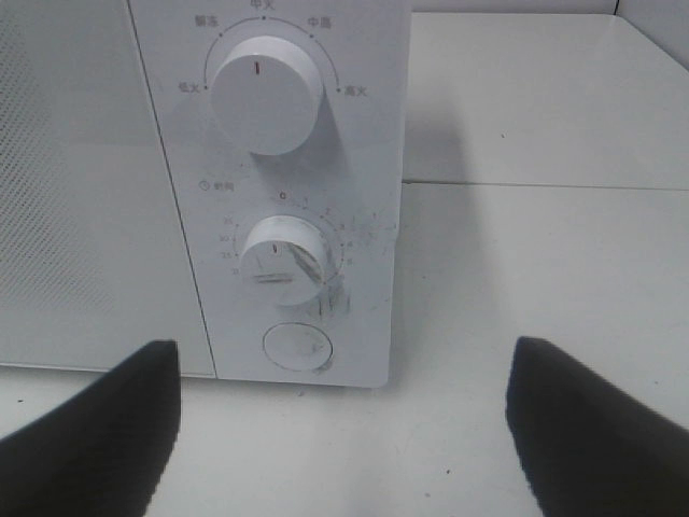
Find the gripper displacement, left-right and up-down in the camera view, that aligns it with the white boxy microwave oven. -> Left: 2.1 inches, then up: 1.1 inches
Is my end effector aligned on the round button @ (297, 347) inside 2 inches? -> No
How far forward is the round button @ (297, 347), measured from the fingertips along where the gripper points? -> 5.3 inches
